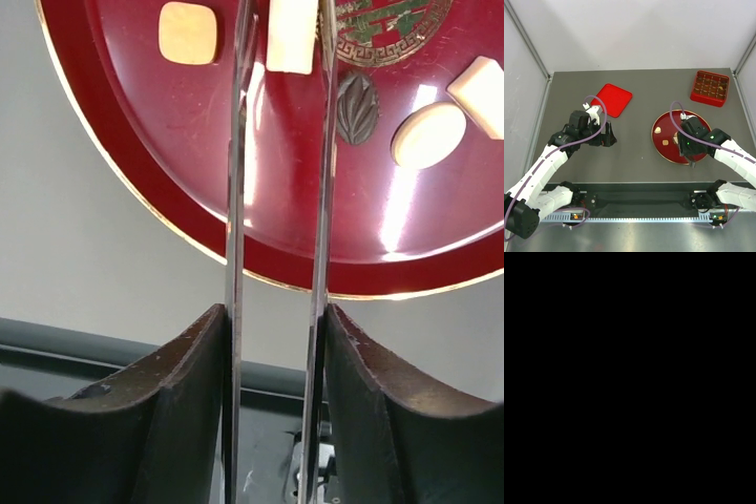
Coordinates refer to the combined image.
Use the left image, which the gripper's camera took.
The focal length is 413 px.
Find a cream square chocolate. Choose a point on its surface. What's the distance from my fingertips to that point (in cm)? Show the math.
Where the fingertips would meet: at (275, 311), depth ≈ 14.9 cm
Cream square chocolate: at (291, 36), depth ≈ 18.4 cm
Ahead = object depth - fingertip depth = 18.4 - 14.9 = 3.5 cm
Right of the fingertips ≈ 0.6 cm
Down from the fingertips ≈ -11.9 cm
Straight-line distance = √(ahead² + right² + down²) = √(3.5² + 0.6² + (-11.9)²) = 12.4 cm
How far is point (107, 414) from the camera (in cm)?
4.2
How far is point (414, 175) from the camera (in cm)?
22.0
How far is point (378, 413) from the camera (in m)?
0.066
